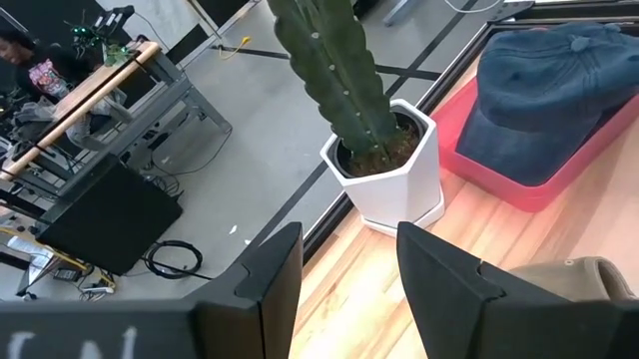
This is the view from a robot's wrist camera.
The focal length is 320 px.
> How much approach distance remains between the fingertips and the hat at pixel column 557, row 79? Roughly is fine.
0.32 m
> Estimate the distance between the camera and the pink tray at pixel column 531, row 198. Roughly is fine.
0.37 m
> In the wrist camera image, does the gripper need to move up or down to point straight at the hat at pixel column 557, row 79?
Up
